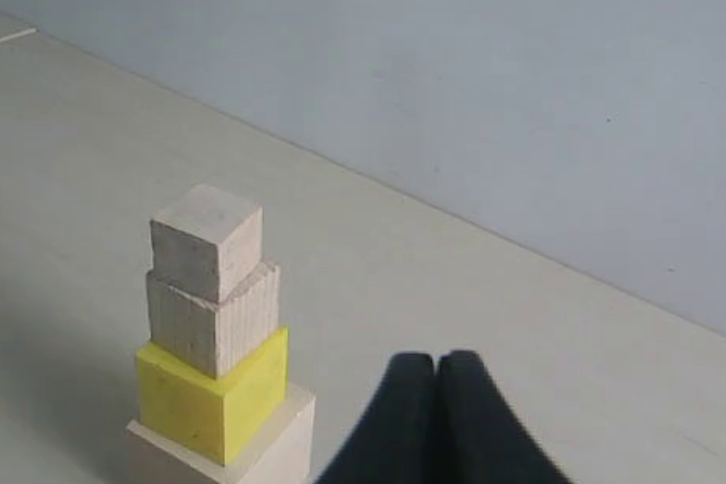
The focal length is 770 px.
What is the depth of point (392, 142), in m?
0.82
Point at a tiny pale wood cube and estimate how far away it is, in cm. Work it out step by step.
Location: (211, 335)
Edges: (149, 327), (279, 316)
Apparent size = sqrt((279 - 149)^2 + (327 - 316)^2) = 130 px
True size ≈ 6.9 cm
Depth = focal length * true size / apparent size = 770 * 6.9 / 130 = 40.9 cm
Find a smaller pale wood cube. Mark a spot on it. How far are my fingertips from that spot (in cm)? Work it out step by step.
Where the fingertips would meet: pixel (435, 413), depth ≈ 12.0 cm
Smaller pale wood cube: pixel (203, 236), depth ≈ 37.6 cm
Forward = object depth - fingertip depth = 37.6 - 12.0 = 25.6 cm
Right of the fingertips ≈ -10.9 cm
Down from the fingertips ≈ -1.4 cm
Straight-line distance = sqrt(forward^2 + right^2 + down^2) = sqrt(25.6^2 + (-10.9)^2 + (-1.4)^2) = 27.9 cm
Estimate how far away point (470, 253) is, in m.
0.77
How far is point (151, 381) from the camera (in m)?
0.43
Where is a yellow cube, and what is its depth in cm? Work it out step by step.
Location: (211, 414)
Edges: (140, 409), (285, 392)
Apparent size = sqrt((285 - 140)^2 + (409 - 392)^2) = 146 px
True size ≈ 8.4 cm
Depth = focal length * true size / apparent size = 770 * 8.4 / 146 = 44.3 cm
